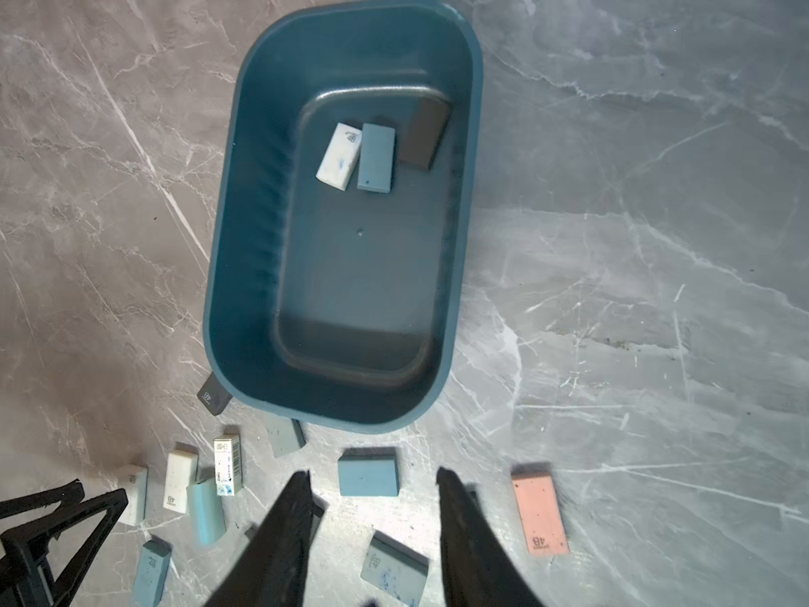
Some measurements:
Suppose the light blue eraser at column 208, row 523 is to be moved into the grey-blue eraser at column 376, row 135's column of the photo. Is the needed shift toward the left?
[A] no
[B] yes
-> [A] no
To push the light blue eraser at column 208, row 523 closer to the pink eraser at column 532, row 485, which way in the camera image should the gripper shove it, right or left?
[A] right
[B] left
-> [A] right
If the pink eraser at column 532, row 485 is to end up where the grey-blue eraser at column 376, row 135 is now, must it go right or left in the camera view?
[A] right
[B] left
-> [B] left
